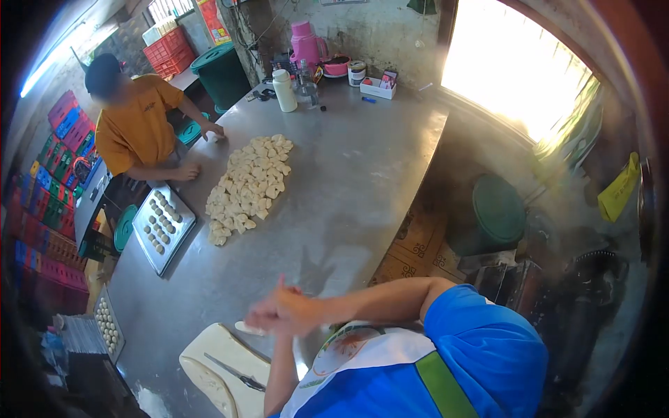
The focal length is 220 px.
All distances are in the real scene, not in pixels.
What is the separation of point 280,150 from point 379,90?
655 millimetres

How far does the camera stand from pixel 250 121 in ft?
3.59

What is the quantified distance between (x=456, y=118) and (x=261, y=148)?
1.11m

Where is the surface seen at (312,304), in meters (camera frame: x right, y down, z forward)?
(-0.025, 0.143, 0.310)

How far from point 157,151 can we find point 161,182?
0.18 meters

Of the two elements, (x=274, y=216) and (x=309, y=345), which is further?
(x=274, y=216)

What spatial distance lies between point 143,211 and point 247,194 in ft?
2.35

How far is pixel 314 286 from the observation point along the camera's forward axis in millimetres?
682

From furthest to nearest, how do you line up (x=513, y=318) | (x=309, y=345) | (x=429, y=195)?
(x=429, y=195) → (x=309, y=345) → (x=513, y=318)

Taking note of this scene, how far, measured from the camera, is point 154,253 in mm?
747

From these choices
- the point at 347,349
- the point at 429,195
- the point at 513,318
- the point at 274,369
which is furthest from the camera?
the point at 429,195

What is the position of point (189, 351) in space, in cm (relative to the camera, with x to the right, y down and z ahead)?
(-53.9, 54.0, 56.7)

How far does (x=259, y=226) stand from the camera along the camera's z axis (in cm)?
79.8

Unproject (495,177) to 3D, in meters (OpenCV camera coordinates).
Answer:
(1.050, -0.217, 1.029)

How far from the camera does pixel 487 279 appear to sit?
3.037 feet

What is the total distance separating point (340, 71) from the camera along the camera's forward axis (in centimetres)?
103.4

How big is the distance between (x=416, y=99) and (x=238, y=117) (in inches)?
41.10

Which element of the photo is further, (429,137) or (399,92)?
(399,92)

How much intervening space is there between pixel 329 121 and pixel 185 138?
149.0 centimetres

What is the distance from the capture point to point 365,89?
1.03m

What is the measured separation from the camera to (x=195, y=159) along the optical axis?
37.19 inches

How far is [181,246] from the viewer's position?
77.7 centimetres

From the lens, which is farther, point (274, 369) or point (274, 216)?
point (274, 216)
